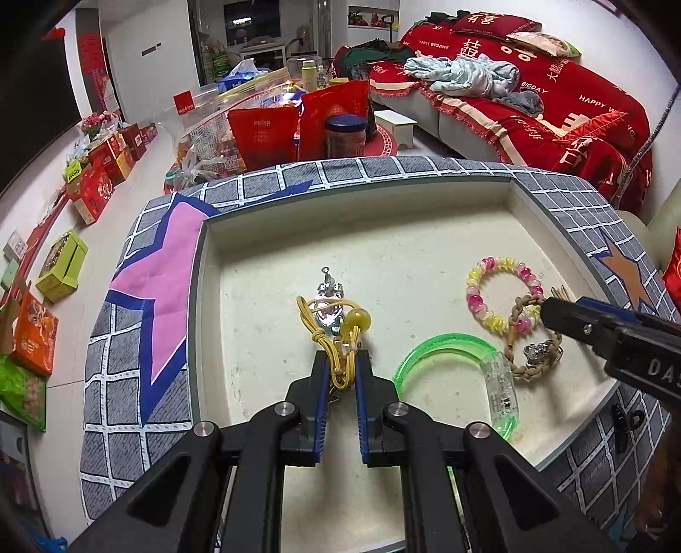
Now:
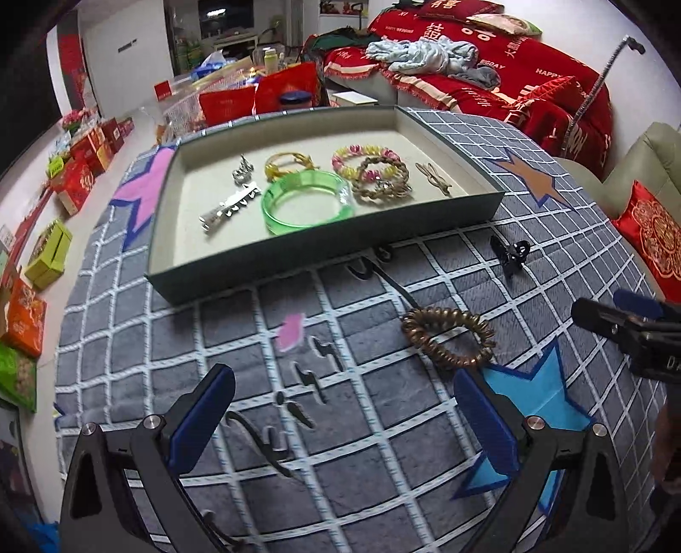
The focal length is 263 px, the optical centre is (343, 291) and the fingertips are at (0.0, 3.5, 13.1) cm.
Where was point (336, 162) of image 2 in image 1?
[474, 299]
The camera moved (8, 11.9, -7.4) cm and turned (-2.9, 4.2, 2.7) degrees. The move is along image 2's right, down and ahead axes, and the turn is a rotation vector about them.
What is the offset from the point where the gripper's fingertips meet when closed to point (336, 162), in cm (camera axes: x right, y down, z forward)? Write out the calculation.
Same point in image 1: (474, 299)
Lens distortion: too large to triangulate
Depth ≈ 23.3 cm
Right of the camera ≈ -0.7 cm
Down from the camera ≈ -12.5 cm
Offset = (right, down, depth) - fingertips = (-0.7, -12.5, 23.3) - (0.0, 3.5, 13.1) = (-0.7, -16.0, 10.2) cm
If I closed now, would that point be between the fingertips? no
